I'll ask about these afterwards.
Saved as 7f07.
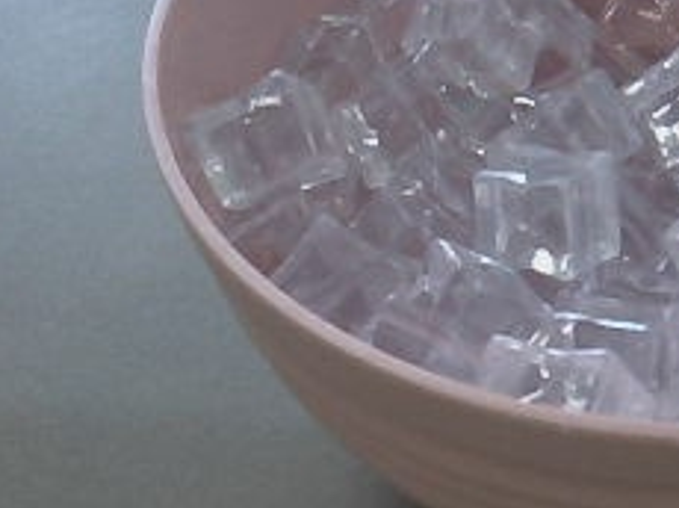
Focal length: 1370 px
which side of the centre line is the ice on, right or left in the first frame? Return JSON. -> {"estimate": "right"}
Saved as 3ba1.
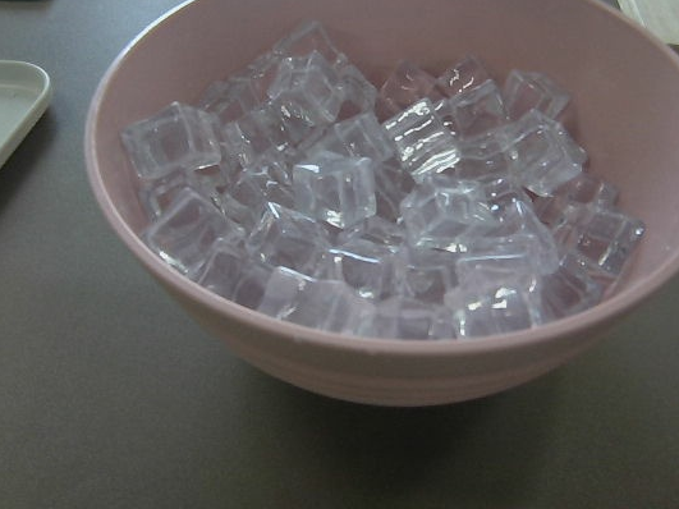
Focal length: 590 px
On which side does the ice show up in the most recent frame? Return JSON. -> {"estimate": "left"}
